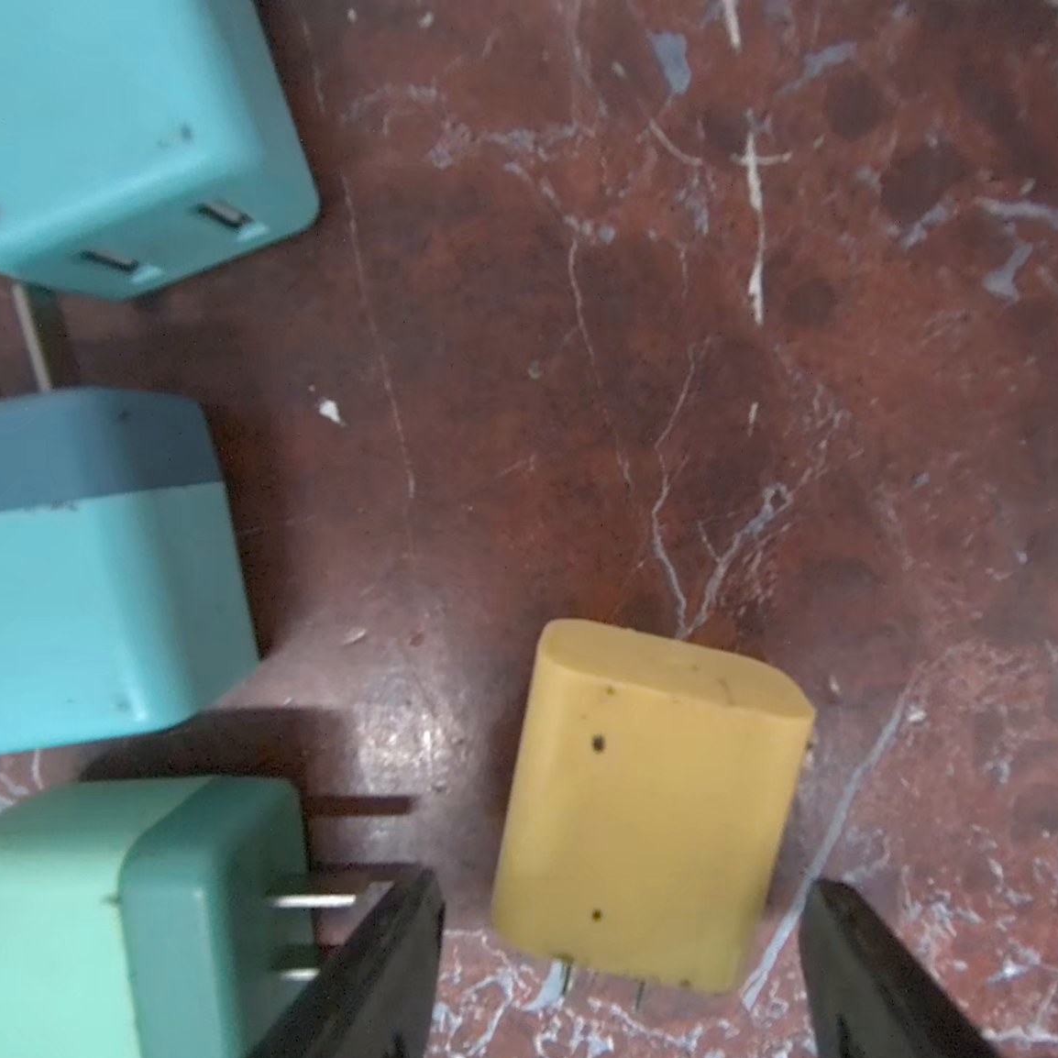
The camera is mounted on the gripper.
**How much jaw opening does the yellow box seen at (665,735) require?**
0.041 meters

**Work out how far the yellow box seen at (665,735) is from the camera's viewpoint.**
0.090 meters

